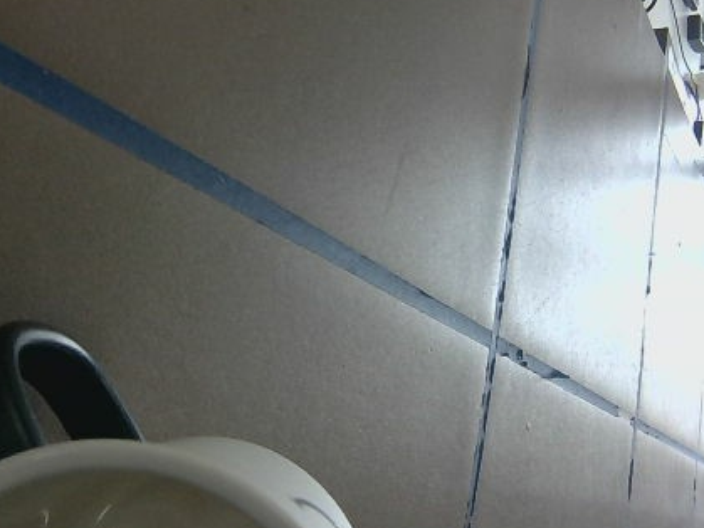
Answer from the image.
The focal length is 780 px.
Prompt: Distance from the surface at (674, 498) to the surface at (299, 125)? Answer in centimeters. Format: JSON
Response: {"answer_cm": 83.7}

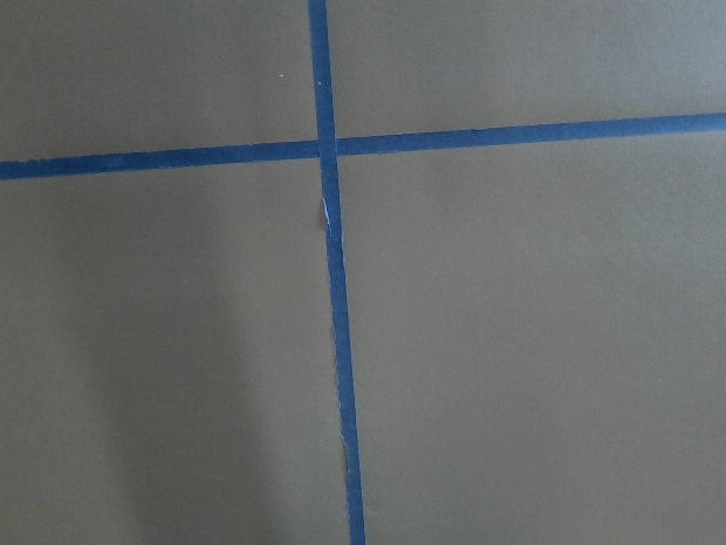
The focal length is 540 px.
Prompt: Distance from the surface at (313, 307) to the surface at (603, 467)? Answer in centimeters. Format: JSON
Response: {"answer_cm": 21.0}

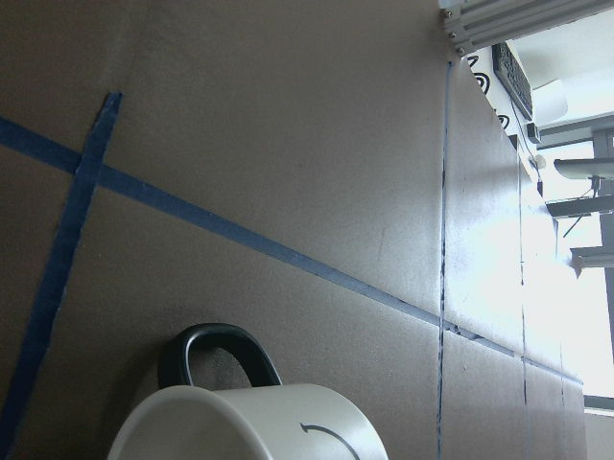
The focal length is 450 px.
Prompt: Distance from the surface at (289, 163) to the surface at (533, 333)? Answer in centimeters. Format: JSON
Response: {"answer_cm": 73.2}

